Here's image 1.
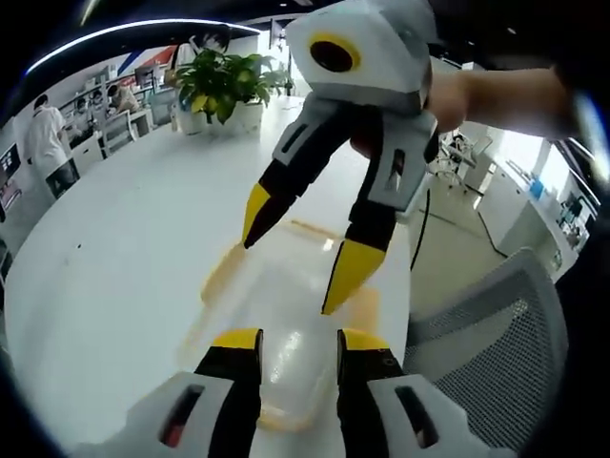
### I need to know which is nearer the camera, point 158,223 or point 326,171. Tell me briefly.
Point 158,223 is in front.

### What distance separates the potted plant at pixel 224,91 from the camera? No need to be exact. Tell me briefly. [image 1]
The depth is 45 cm.

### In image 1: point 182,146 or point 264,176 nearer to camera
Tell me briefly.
Closer: point 264,176

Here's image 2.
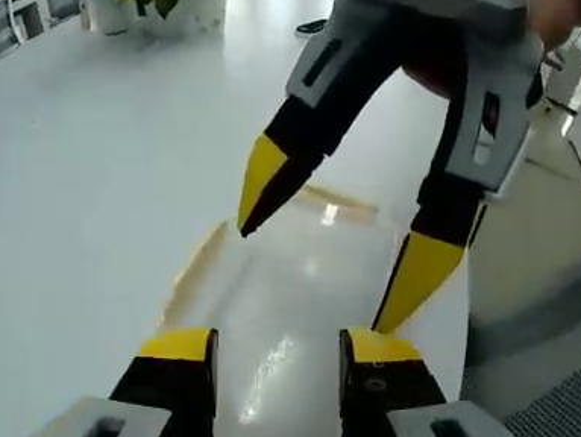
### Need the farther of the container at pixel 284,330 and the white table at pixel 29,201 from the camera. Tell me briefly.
the white table

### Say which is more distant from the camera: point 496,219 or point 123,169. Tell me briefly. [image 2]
My answer is point 496,219.

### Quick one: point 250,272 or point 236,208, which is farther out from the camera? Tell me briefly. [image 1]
The more distant is point 236,208.

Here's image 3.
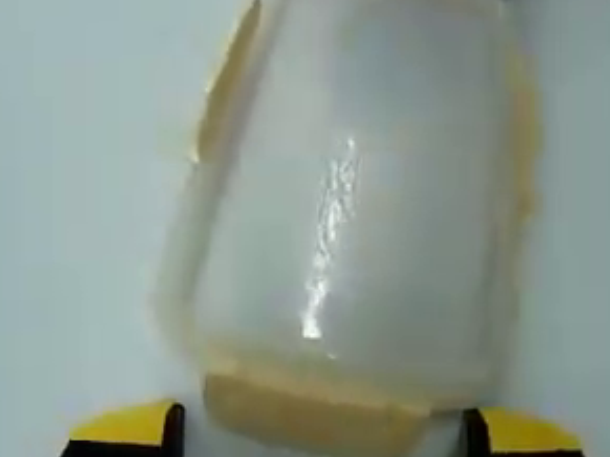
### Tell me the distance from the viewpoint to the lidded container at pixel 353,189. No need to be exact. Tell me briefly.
15 cm, roughly.

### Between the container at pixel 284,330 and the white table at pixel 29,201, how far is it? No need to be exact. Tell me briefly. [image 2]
Close to 30 cm.

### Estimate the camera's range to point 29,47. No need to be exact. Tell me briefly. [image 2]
61 cm from the camera.

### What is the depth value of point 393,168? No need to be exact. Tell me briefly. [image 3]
Maybe 15 cm.

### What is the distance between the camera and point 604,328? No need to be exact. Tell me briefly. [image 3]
Around 13 cm.

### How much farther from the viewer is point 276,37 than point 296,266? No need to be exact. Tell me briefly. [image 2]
33 cm behind.

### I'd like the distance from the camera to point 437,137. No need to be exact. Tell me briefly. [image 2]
That's 39 cm.

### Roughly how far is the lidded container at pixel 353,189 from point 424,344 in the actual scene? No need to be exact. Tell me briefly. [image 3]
My estimate is 6 cm.

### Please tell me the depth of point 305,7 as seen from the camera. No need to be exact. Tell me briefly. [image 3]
Roughly 18 cm from the viewpoint.

